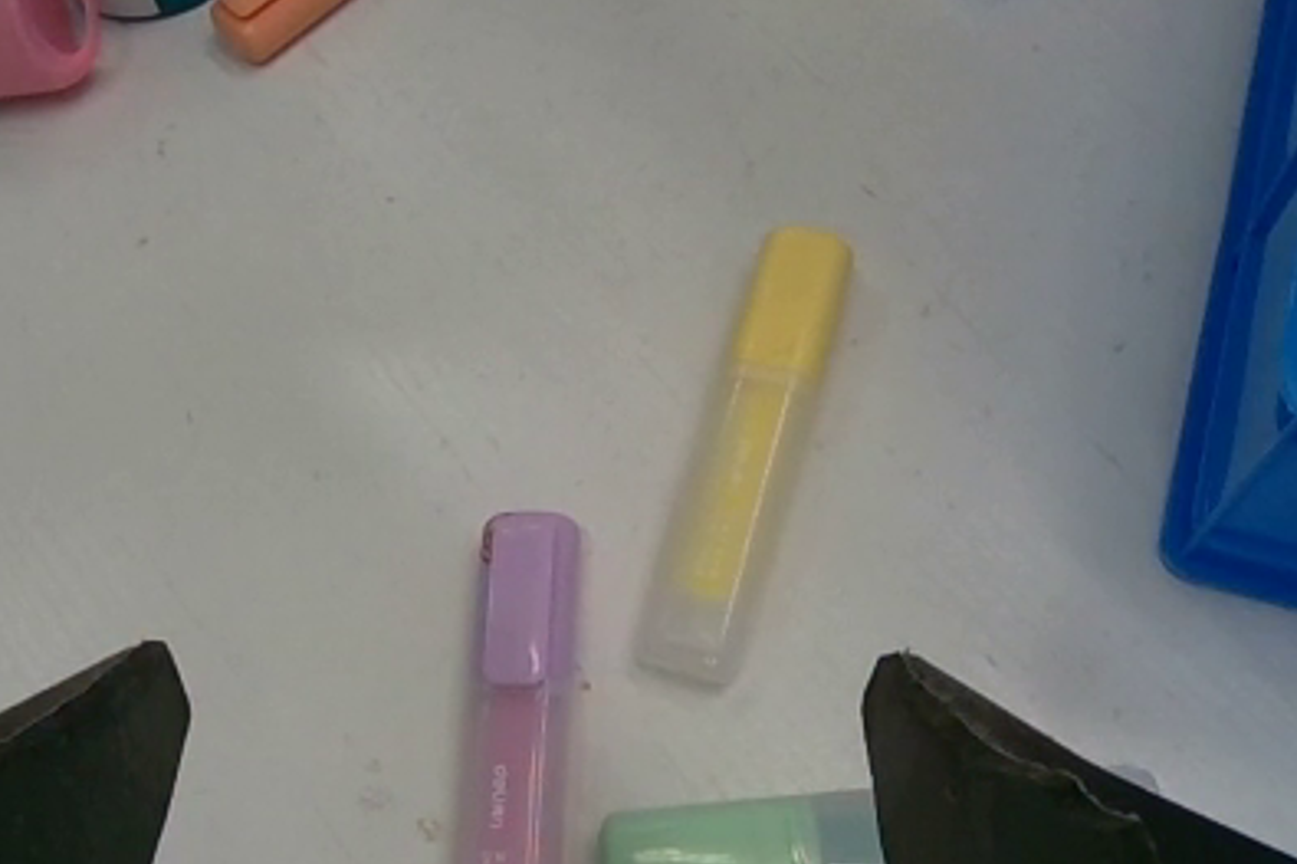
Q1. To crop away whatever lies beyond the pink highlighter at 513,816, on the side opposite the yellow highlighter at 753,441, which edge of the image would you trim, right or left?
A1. Left

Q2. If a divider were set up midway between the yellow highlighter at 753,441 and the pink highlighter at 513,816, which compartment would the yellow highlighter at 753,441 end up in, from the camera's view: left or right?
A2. Right

